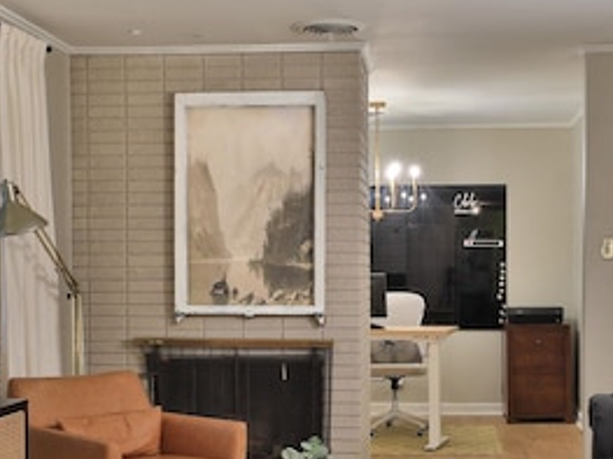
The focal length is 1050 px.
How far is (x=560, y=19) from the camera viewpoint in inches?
207

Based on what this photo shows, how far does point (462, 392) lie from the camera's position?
30.2 feet

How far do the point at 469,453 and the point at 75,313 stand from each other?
3.12 m

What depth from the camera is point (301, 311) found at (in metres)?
5.96

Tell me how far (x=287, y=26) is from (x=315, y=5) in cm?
46

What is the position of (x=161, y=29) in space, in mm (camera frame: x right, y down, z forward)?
(-749, -1038, 5582)

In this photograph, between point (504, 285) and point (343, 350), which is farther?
point (504, 285)

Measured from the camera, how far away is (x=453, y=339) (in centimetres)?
922

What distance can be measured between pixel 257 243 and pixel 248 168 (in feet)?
1.40

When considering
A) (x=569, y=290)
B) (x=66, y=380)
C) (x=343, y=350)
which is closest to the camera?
(x=66, y=380)

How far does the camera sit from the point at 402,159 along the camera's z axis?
9358 millimetres

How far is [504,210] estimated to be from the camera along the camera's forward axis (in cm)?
925

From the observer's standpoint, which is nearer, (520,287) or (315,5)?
(315,5)

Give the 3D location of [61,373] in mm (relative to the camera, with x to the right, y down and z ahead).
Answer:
(-1367, 810, 5903)

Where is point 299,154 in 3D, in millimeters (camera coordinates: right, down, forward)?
(-38, -419, 5998)

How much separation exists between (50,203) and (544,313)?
15.4ft

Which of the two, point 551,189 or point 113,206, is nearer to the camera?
point 113,206

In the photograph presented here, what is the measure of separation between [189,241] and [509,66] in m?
2.22

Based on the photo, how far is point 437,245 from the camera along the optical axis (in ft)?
30.4

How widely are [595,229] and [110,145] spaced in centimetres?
281

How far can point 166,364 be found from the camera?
19.9 ft

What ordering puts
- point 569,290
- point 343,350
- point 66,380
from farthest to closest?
point 569,290
point 343,350
point 66,380

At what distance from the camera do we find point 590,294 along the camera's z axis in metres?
5.91
